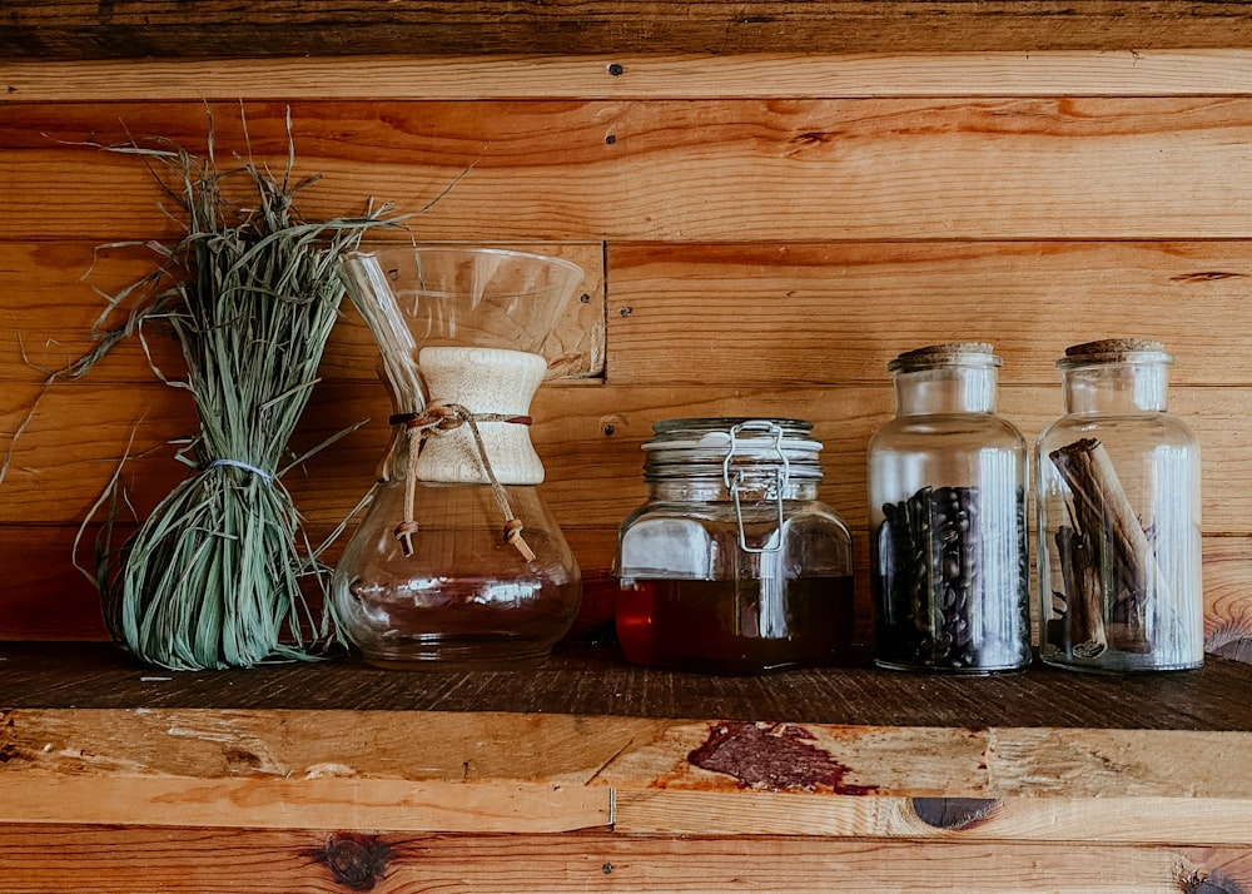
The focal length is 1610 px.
Prompt: Of the cinnamon stick near <1114, 536> and the glass carafe, name the bigger one.
Response: The glass carafe

Prompt: Estimate the leather cord tie's real width, not how big it looks in the image.
Response: 0.076 m

Prompt: Find the true width of the wire bail clasp.
Response: 0.036 m

Prompt: Is the dried grass bundle near <244, 418>'s width bigger than 0.1 m? Yes or no?
Response: Yes

Prompt: The dried grass bundle near <244, 418> — real length?
Response: 0.306 m

Prompt: How long is the wire bail clasp please?
Response: 0.070 m

